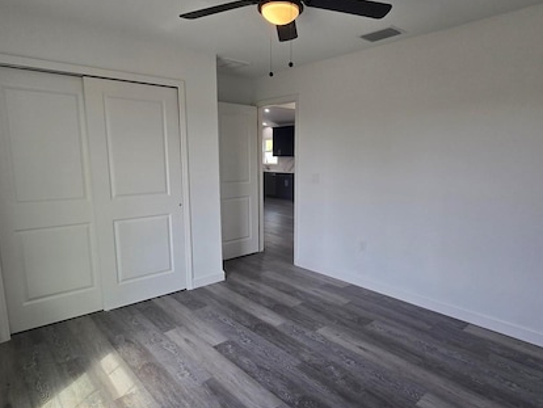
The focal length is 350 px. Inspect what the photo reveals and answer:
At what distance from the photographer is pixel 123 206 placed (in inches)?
127

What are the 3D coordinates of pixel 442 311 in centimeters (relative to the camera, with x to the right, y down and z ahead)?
(154, 97, 305)

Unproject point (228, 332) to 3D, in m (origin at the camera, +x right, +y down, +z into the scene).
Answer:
(-0.34, 1.03, 2.77)

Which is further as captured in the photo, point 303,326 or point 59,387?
point 303,326

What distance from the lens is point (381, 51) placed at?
333cm

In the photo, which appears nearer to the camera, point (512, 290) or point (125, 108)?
point (512, 290)

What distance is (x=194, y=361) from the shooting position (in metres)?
2.38

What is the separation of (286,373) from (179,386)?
0.68 m

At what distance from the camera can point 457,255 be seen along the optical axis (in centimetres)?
296

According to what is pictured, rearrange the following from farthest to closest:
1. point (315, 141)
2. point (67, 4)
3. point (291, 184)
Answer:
1. point (291, 184)
2. point (315, 141)
3. point (67, 4)

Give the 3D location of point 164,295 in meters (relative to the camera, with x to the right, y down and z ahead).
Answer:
(-1.07, 0.93, 3.51)

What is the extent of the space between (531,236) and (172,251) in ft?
10.3

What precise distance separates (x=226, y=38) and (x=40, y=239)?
2.30m

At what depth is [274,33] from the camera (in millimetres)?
3020

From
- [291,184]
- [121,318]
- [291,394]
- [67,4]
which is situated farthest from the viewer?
[291,184]

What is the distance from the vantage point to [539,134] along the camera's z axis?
2.45 meters

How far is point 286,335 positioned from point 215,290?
3.84 ft

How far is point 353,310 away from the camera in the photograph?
10.3ft

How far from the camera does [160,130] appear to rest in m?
3.37

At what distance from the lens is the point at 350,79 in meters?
3.61

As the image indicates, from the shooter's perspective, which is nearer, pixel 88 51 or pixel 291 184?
pixel 88 51

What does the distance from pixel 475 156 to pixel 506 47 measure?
81cm

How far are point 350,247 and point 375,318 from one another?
38.2 inches
